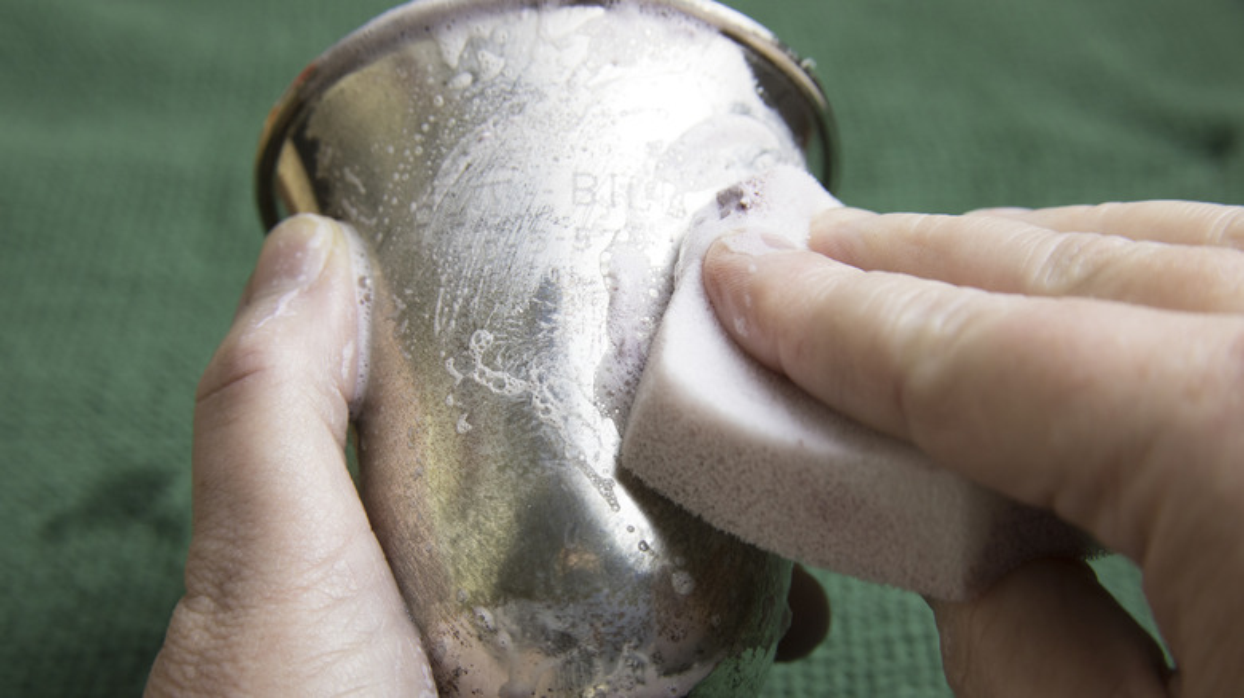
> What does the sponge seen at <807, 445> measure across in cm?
5.8
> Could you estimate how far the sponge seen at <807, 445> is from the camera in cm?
16.3
